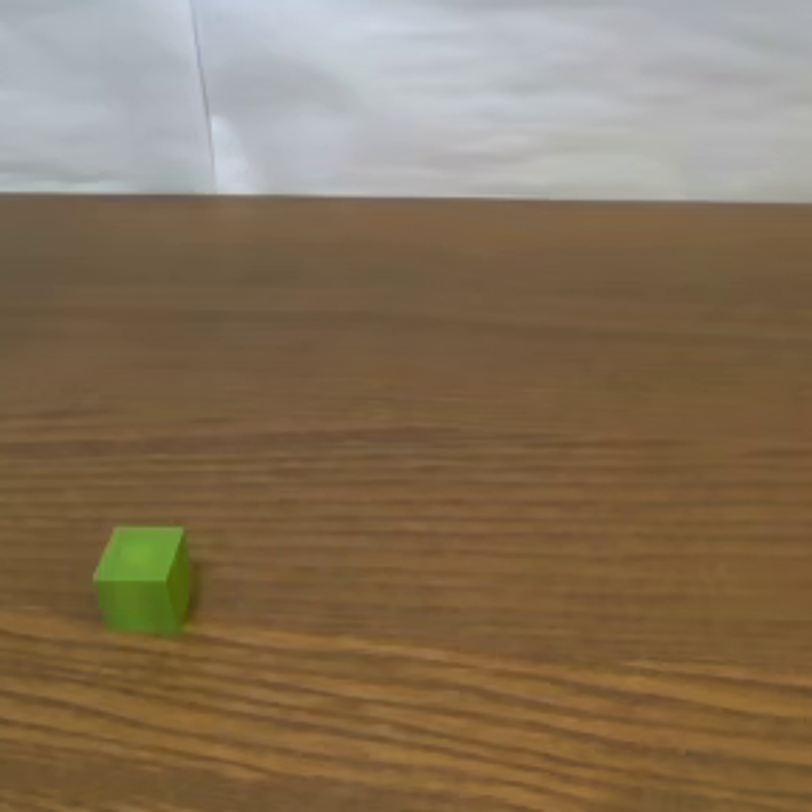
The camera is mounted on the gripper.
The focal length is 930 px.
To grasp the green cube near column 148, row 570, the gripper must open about 33 millimetres.
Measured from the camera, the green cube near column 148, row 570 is 323 millimetres away.
